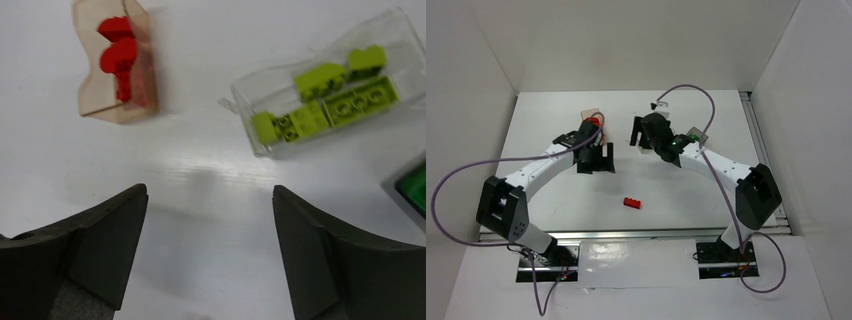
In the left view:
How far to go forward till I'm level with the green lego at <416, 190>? Around 3.2 cm.
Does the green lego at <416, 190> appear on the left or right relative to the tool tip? Right.
